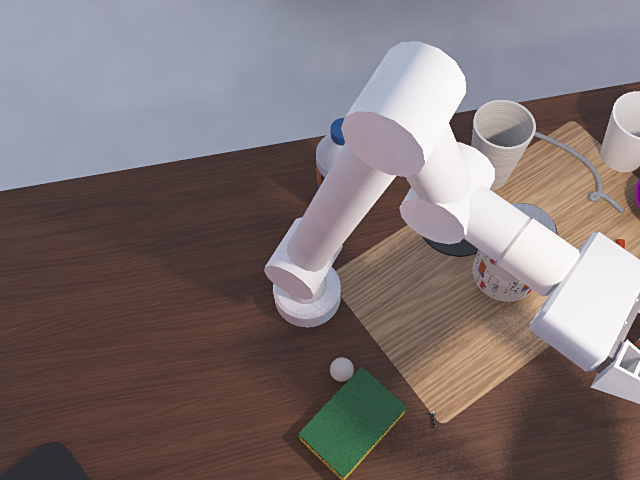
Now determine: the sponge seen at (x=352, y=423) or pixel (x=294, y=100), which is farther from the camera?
pixel (x=294, y=100)
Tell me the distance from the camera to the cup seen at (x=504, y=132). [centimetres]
92.2
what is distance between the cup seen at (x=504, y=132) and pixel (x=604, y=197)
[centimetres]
15.9
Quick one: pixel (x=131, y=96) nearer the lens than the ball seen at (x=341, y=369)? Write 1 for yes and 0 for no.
0
